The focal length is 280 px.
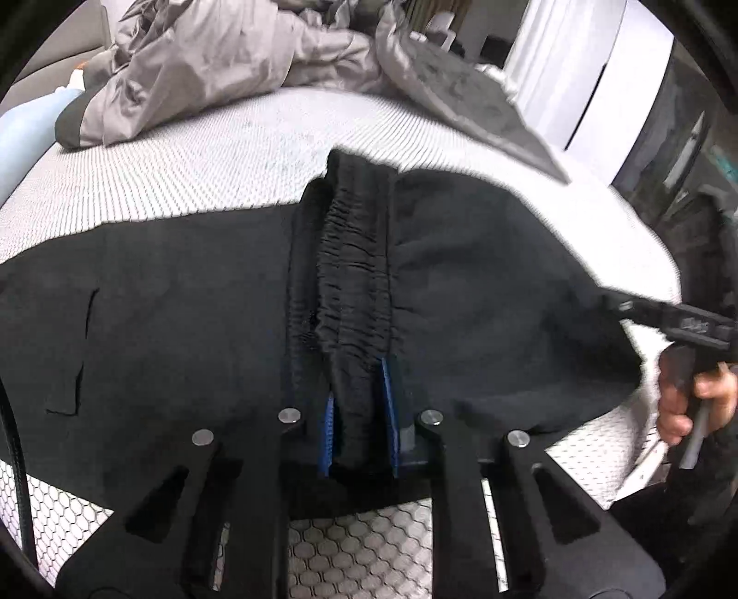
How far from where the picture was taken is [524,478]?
48 millimetres

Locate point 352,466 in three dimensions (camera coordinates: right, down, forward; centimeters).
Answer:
(-0.4, 7.2, 9.6)

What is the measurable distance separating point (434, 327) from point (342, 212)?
86mm

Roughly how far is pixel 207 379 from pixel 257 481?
96 mm

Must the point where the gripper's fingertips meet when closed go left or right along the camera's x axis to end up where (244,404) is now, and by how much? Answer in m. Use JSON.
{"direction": "left", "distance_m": 0.059}

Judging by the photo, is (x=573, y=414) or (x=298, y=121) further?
(x=298, y=121)

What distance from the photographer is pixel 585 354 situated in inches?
6.08

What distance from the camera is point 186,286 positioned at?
0.526ft

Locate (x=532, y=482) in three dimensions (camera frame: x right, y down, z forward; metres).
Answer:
(0.041, 0.047, 0.046)

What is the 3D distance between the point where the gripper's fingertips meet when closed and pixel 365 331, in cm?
1.4

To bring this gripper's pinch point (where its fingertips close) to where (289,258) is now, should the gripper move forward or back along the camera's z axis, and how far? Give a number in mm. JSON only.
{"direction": "forward", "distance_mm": 55}

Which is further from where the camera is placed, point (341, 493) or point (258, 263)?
point (258, 263)

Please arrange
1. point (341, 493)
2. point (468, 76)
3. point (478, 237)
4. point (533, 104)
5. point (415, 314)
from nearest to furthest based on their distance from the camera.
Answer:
point (341, 493) < point (415, 314) < point (478, 237) < point (468, 76) < point (533, 104)

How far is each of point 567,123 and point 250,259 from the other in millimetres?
2543

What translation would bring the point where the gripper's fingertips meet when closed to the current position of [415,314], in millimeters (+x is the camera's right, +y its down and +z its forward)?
(30, -19, 30)

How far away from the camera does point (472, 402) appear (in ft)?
0.45

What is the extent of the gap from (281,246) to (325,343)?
10.2 centimetres

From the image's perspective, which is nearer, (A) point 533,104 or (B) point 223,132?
(B) point 223,132

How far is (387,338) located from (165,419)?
12.5cm

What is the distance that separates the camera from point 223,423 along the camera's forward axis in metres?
0.11

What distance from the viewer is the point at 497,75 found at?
1077 mm

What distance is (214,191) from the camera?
0.25m

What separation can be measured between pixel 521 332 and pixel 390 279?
10.1 centimetres

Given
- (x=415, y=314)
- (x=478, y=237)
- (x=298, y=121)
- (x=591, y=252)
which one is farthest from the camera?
(x=298, y=121)

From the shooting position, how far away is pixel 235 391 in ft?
0.41

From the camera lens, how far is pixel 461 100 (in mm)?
593

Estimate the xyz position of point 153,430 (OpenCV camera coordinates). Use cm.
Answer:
(-10.6, 7.2, 9.8)
